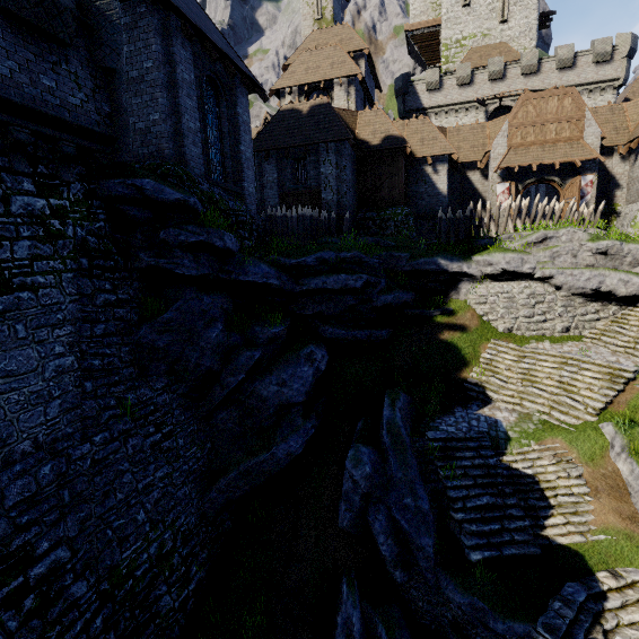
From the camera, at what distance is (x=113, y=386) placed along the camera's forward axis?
981cm

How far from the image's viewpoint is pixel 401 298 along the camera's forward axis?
17.4 meters

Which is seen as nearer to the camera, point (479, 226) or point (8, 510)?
point (8, 510)

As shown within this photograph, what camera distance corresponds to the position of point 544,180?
79.0 ft

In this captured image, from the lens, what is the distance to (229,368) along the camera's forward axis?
41.6 feet

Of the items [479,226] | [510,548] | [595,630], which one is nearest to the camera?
[595,630]

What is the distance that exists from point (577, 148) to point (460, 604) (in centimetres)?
2625

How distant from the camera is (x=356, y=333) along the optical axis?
1579 cm

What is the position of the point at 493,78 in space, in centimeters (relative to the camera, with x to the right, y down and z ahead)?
(1735, -2382, 3587)

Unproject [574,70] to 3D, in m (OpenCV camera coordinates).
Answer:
(24.14, -23.49, 33.99)

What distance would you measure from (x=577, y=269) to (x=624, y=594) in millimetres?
13186

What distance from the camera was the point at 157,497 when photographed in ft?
34.7

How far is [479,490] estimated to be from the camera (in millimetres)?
11105

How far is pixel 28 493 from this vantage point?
7.57 meters

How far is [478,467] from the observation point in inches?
466

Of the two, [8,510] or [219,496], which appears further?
[219,496]

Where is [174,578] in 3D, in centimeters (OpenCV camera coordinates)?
(-424, 762, 1055)

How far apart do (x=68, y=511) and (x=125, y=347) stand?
4077 mm

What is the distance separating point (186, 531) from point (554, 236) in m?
20.1

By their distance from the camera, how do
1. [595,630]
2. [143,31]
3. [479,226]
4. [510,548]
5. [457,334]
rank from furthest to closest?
[479,226]
[457,334]
[143,31]
[510,548]
[595,630]

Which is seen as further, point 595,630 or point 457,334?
point 457,334

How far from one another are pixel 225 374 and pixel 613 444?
13099 mm

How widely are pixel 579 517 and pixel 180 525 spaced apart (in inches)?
474
